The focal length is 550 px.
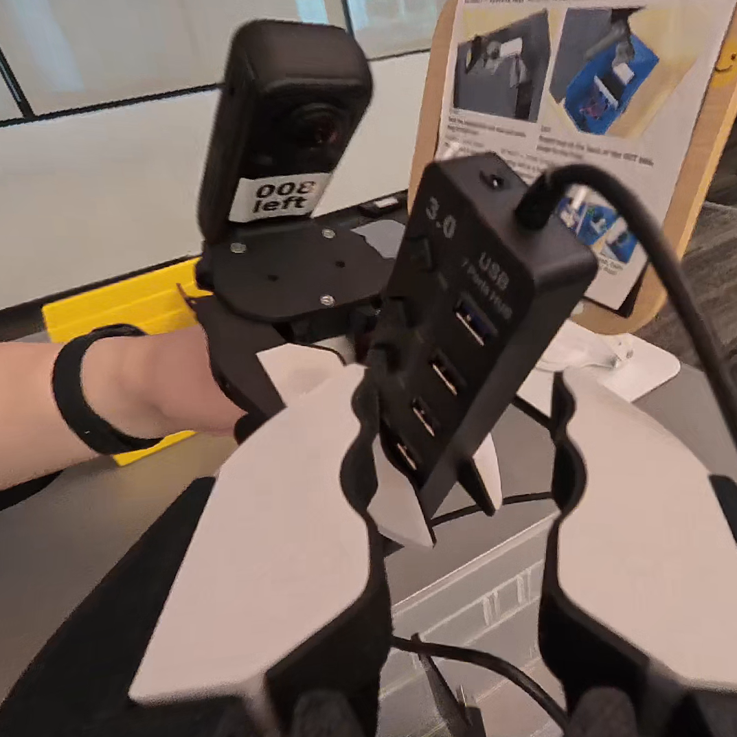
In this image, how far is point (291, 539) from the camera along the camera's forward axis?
83 mm

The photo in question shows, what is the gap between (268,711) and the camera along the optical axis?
65 millimetres

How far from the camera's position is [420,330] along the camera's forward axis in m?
0.159

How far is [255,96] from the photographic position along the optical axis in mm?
181

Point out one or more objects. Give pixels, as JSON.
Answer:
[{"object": "black cable", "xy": [718, 371]}]

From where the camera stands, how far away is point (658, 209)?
1.146 feet

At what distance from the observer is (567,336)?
598 mm

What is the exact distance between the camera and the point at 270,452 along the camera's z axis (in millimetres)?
103

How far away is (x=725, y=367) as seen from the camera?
0.319 ft
